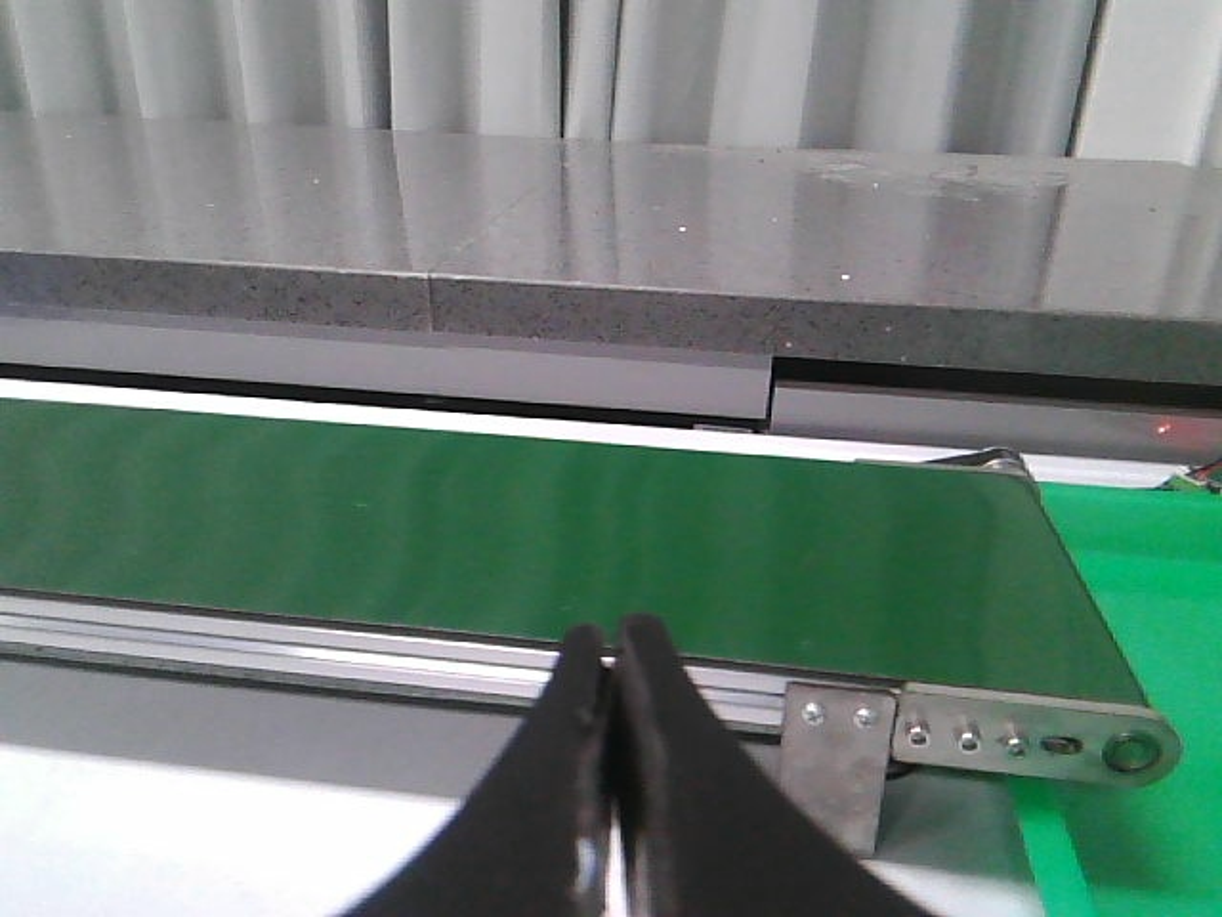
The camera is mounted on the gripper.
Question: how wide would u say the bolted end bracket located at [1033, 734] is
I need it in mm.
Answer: around 26 millimeters

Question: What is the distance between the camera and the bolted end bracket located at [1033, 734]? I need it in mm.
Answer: around 286 millimeters

